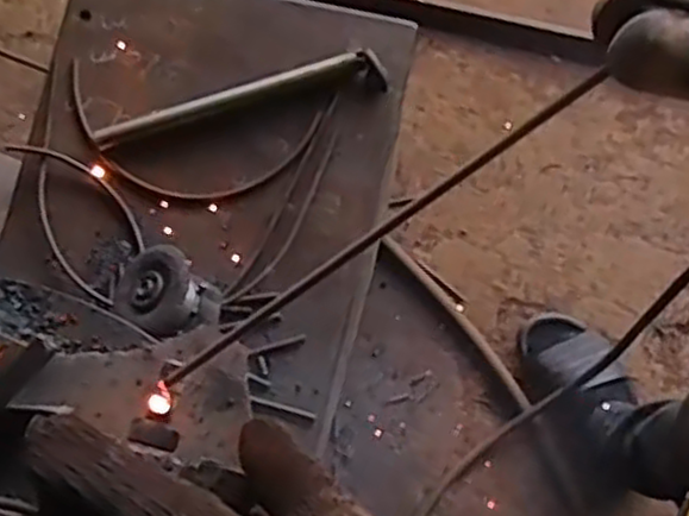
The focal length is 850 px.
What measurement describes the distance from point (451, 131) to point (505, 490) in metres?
0.530

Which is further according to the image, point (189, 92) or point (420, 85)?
point (420, 85)

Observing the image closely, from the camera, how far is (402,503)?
1201 mm

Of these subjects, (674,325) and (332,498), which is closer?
(332,498)

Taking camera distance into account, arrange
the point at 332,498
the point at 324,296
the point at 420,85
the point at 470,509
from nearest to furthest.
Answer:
the point at 332,498 → the point at 324,296 → the point at 470,509 → the point at 420,85

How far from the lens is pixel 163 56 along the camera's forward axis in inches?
30.51

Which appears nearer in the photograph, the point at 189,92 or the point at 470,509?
the point at 189,92

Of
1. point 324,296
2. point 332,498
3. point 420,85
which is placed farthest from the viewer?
point 420,85

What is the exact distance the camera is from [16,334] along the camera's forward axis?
43.5 centimetres

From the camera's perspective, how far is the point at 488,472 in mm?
1190

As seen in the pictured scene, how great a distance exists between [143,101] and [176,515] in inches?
21.85

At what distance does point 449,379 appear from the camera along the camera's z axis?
1.235 metres

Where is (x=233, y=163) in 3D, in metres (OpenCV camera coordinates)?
(-0.099, -0.085, 0.762)

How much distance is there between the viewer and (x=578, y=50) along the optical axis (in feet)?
4.247

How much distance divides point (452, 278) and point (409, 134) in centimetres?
23.2

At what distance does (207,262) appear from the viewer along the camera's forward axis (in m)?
0.750

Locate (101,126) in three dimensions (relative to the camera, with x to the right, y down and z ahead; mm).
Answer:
(-219, -119, 764)

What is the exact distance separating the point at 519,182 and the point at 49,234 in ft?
2.476

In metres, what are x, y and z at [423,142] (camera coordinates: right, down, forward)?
(0.120, -0.177, 1.309)

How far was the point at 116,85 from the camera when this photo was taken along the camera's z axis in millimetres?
772

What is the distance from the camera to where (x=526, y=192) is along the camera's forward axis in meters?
1.285

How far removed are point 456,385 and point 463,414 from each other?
0.136 feet

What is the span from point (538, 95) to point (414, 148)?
7.86 inches
